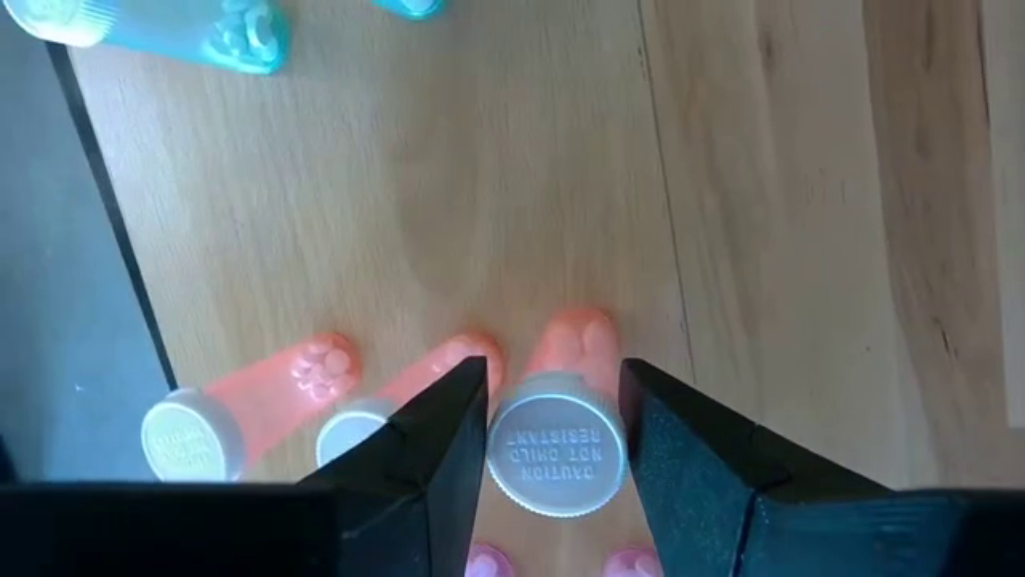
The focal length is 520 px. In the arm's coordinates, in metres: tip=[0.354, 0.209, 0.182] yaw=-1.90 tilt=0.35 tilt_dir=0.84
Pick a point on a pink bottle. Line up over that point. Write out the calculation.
Pink bottle: pixel (212, 427)
Where the gripper would land: (563, 383)
Error right in the picture: about -0.086 m
Error up in the picture: about -0.017 m
Picture right, in the arm's axes = (cos(yaw), sin(yaw)) = (cos(-1.90), sin(-1.90)) = (-0.323, -0.946)
Picture up, in the arm's axes = (-sin(yaw), cos(yaw)) = (0.946, -0.323)
Move = error right * picture right + error up * picture up = -0.086 * (-0.323, -0.946) + (-0.017) * (0.946, -0.323) = (0.012, 0.087) m
New position = tip + move = (0.354, 0.209) + (0.012, 0.087) = (0.366, 0.296) m
Distance to move = sqrt(0.012^2 + 0.087^2) = 0.088 m
Lined up before the move (within 0.02 m)? 0.088 >= 0.02, so no
